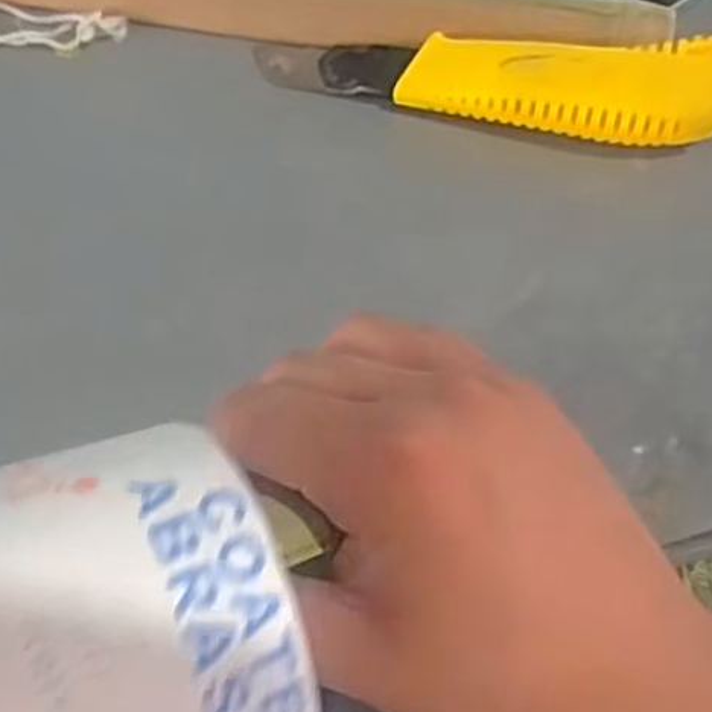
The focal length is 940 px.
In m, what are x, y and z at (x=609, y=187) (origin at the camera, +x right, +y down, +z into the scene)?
(0.085, -0.056, 0.323)

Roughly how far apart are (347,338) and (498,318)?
6.6cm

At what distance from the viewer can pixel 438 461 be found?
0.202m

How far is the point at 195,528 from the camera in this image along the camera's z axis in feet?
0.527

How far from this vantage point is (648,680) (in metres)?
0.210

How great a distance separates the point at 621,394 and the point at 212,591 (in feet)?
0.549

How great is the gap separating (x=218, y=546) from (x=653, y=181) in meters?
0.224

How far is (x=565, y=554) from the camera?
206 millimetres

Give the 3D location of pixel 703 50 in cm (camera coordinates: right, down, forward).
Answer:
(11.5, -10.1, 32.3)

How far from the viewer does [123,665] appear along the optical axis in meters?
0.147

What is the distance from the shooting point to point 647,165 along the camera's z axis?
1.074 feet

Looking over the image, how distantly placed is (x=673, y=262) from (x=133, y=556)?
21.6 centimetres

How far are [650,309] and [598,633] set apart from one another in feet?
0.417

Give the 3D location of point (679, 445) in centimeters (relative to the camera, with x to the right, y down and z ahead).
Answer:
(9.4, 2.6, 27.9)

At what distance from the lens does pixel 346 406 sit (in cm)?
21.9

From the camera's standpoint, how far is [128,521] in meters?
0.158

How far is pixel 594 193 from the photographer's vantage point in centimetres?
32.3

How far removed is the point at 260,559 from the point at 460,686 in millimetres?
67
